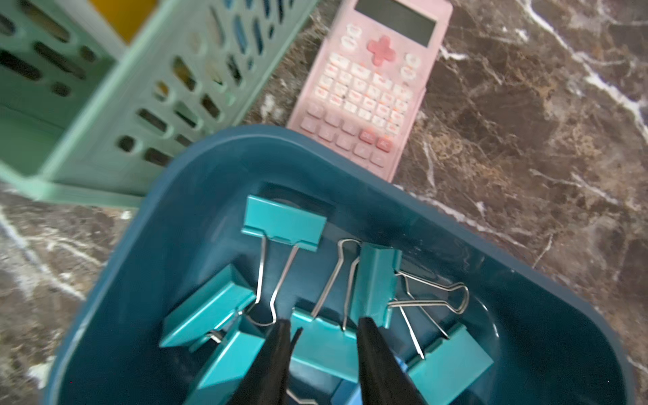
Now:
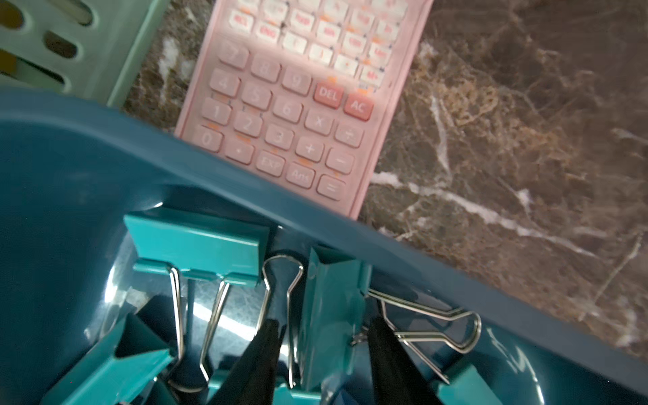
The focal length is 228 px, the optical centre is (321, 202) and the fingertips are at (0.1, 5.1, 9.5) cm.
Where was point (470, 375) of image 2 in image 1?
[463, 332]
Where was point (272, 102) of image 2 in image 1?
[335, 138]
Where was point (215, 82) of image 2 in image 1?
[304, 124]
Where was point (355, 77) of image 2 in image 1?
[383, 128]
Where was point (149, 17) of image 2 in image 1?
[262, 82]
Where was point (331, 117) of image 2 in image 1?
[369, 148]
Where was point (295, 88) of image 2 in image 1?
[349, 131]
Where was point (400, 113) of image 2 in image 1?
[405, 150]
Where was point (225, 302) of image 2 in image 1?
[293, 261]
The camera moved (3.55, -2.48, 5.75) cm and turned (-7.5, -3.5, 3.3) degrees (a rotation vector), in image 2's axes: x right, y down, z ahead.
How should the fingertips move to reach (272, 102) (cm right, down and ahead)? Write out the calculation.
Same point in image 1: (335, 138)
Lens distortion: small
Corrected for the turn = (335, 138) rotated by (7.5, 3.5, -3.3) degrees = (345, 103)
Parallax in x = 345 − 272 = 73 px
Pixels from centre = 345 − 321 = 24 px
Depth = (focal length × move right − pixels from centre × move ahead) / parallax = (228 × 3.55 − 24 × 5.75) / 73 = (809.4 − 138) / 73 = 671.4 / 73 = 9.2 cm
Right of the camera ≈ -2.0 cm
Down from the camera ≈ -3.8 cm
From the fingertips = (right, down, depth) − fingertips = (-2.0, -3.8, 9.2) − (0.1, 5.1, 9.5) = (-2.1, -8.9, -0.3) cm
Between the fingers? no
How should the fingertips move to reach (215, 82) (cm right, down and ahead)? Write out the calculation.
Same point in image 1: (304, 124)
Lens distortion: small
Corrected for the turn = (304, 124) rotated by (7.5, 3.5, -3.3) degrees = (312, 90)
Parallax in x = 312 − 215 = 97 px
Pixels from centre = 312 − 321 = -9 px
Depth = (focal length × move right − pixels from centre × move ahead) / parallax = (228 × 3.55 − (-9) × 5.75) / 97 = (809.4 − (-51.75)) / 97 = 861.15 / 97 = 8.9 cm
Right of the camera ≈ -4.1 cm
Down from the camera ≈ -4.4 cm
From the fingertips = (right, down, depth) − fingertips = (-4.1, -4.4, 8.9) − (0.1, 5.1, 9.5) = (-4.2, -9.5, -0.6) cm
Between the fingers? no
